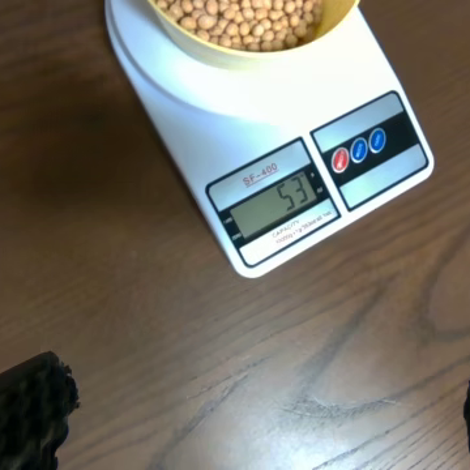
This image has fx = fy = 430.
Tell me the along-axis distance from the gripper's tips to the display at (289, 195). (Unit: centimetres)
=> 16.9 centimetres more.
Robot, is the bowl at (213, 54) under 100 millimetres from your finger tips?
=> No
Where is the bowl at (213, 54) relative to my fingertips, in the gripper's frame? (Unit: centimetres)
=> Move 2.8 centimetres left, 6.1 centimetres up and 14.6 centimetres forward.
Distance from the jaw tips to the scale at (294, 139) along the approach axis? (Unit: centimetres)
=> Roughly 18.4 centimetres.
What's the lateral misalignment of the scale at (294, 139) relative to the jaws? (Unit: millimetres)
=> For the scale at (294, 139): 12 millimetres right.
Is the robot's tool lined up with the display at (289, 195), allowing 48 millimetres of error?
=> Yes
